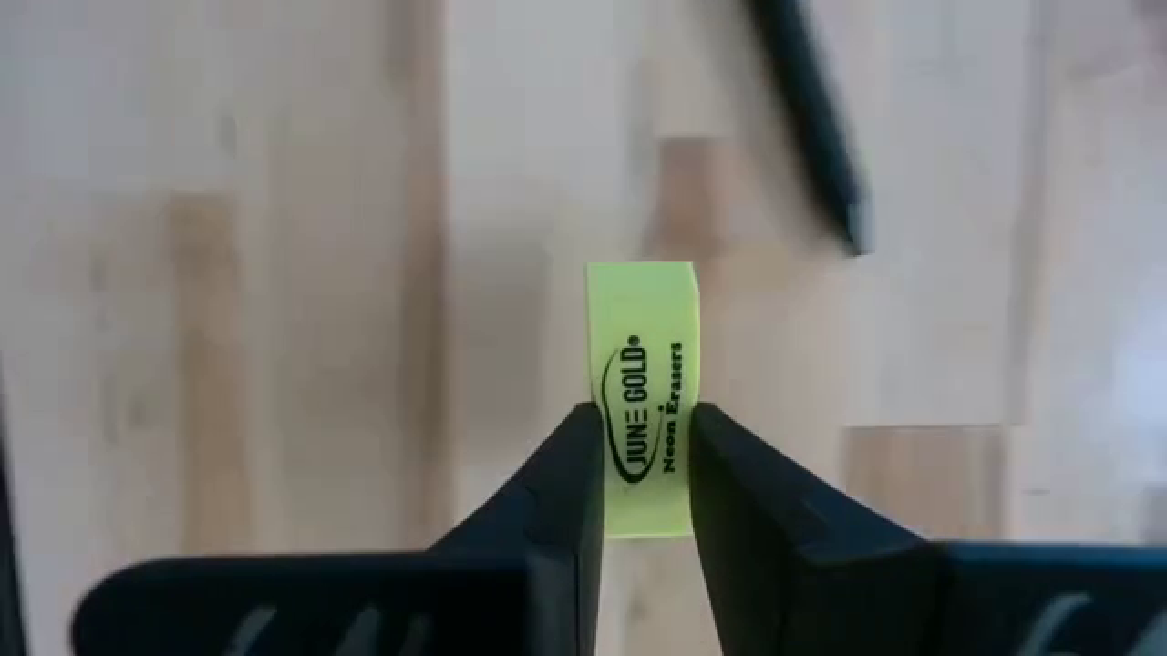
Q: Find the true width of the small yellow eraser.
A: 1.7 cm
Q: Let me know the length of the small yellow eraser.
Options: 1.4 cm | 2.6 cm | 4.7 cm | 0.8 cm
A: 4.7 cm
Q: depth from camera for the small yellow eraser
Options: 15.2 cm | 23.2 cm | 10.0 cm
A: 10.0 cm
